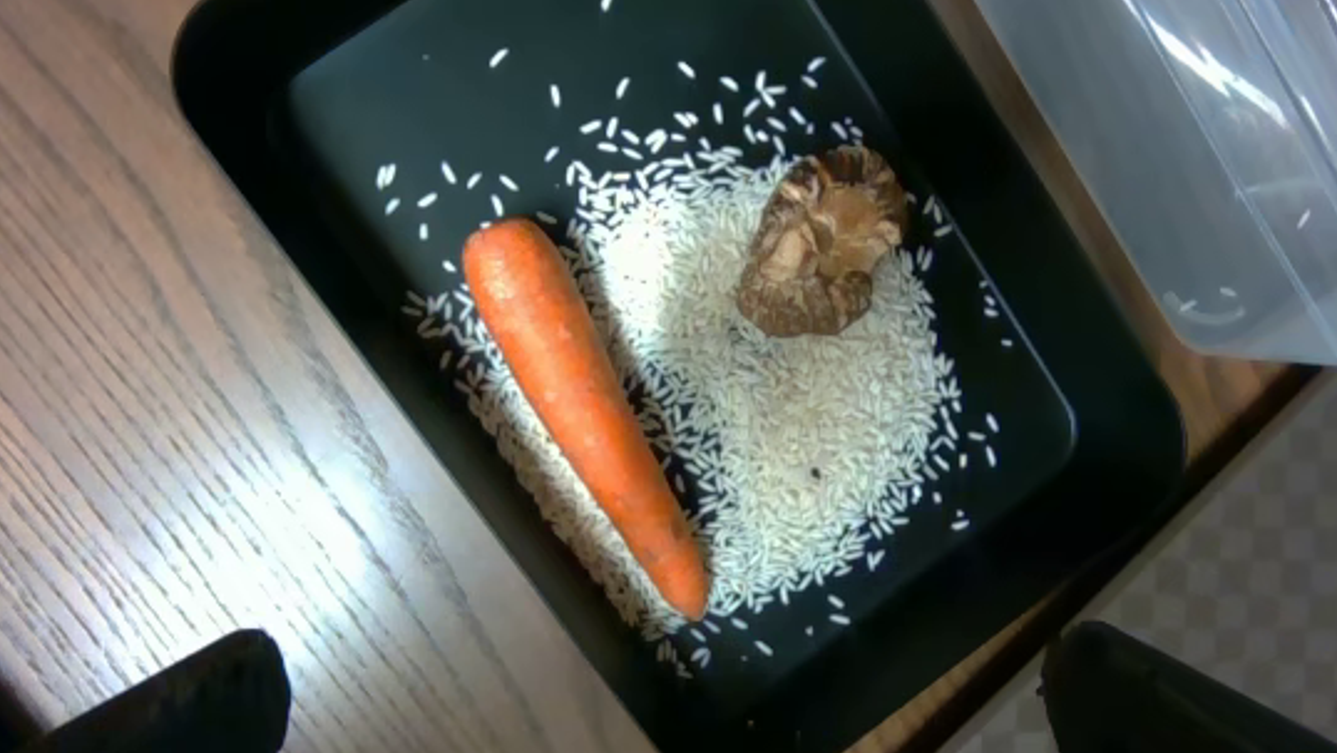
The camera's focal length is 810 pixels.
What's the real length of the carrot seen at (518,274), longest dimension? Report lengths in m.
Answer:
0.132 metres
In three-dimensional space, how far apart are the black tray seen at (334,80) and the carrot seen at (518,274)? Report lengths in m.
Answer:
0.089 metres
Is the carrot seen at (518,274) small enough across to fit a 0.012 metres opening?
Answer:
nope
